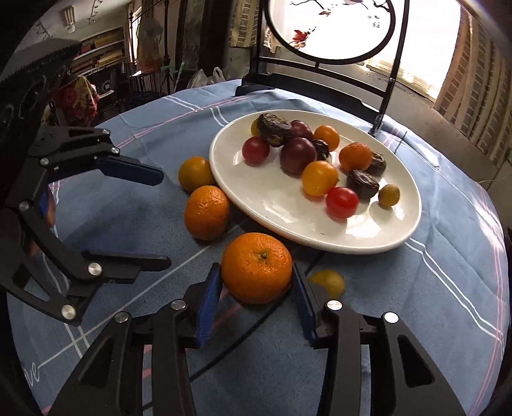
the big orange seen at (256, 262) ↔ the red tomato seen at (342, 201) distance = 103mm
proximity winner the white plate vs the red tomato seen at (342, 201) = the red tomato
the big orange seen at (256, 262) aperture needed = 41mm
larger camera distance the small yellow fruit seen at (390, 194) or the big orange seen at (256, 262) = the small yellow fruit
